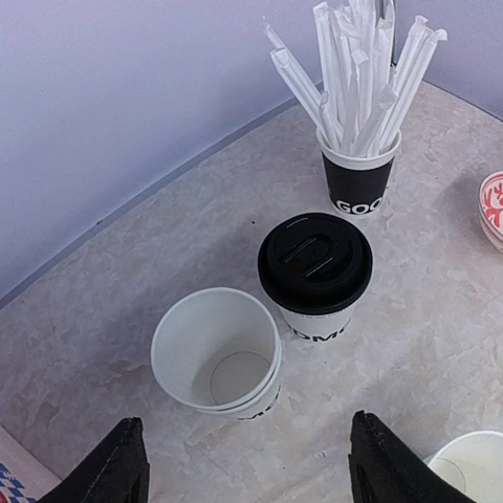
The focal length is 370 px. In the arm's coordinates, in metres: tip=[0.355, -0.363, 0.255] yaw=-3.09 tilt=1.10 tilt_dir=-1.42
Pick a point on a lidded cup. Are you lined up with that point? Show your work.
Lidded cup: at (313, 268)
Spot straight below the gripper: (299, 470)
Gap right in the picture ~ 0.028 m
Gap up in the picture ~ 0.132 m
Picture right, in the arm's axes = (cos(yaw), sin(yaw)) = (cos(-3.09), sin(-3.09)) = (-0.999, -0.052)
Picture up, in the arm's axes = (-sin(yaw), cos(yaw)) = (0.052, -0.999)
Move = gap right * picture right + gap up * picture up = 0.028 * (-0.999, -0.052) + 0.132 * (0.052, -0.999) = (-0.021, -0.133) m
New position = tip + move = (0.355, -0.363) + (-0.021, -0.133) = (0.334, -0.496) m
Distance to move = sqrt((-0.021)**2 + (-0.133)**2) = 0.135 m
Lined up (within 0.02 m)? 0.135 >= 0.02, so no
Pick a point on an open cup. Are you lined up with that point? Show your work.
Open cup: at (218, 352)
Spot straight below the gripper: (299, 470)
Gap right in the picture ~ -0.069 m
Gap up in the picture ~ 0.115 m
Picture right, in the arm's axes = (cos(yaw), sin(yaw)) = (cos(-3.09), sin(-3.09)) = (-0.999, -0.052)
Picture up, in the arm's axes = (-sin(yaw), cos(yaw)) = (0.052, -0.999)
Move = gap right * picture right + gap up * picture up = -0.069 * (-0.999, -0.052) + 0.115 * (0.052, -0.999) = (0.075, -0.111) m
New position = tip + move = (0.355, -0.363) + (0.075, -0.111) = (0.430, -0.474) m
Distance to move = sqrt(0.075**2 + (-0.111)**2) = 0.134 m
Lined up (within 0.02 m)? 0.134 >= 0.02, so no
